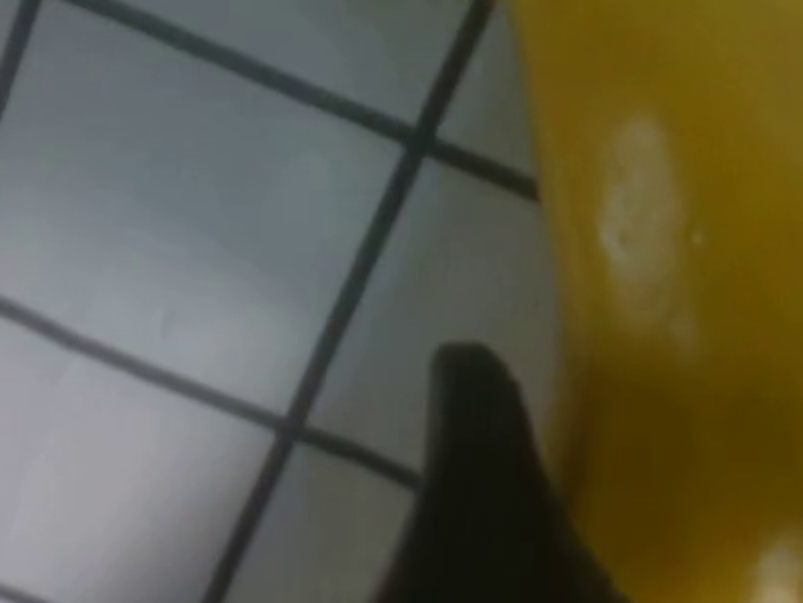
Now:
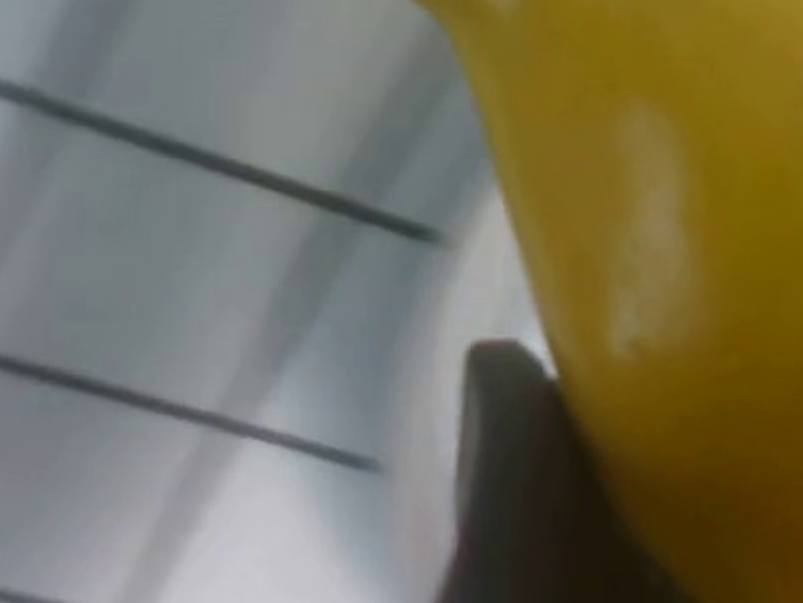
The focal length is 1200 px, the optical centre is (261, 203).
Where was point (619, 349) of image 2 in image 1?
moved
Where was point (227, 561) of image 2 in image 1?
out of view
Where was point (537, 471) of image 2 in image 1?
on the gripper
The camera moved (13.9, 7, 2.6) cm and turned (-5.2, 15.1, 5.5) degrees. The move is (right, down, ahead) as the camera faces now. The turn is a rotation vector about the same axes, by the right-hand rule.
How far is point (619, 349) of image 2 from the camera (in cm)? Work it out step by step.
Same point in image 1: it moved, so can't triangulate
Depth ≈ 9.2 cm
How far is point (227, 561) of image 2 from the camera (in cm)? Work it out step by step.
Same point in image 1: out of view, so can't triangulate
Depth ≈ 20.1 cm
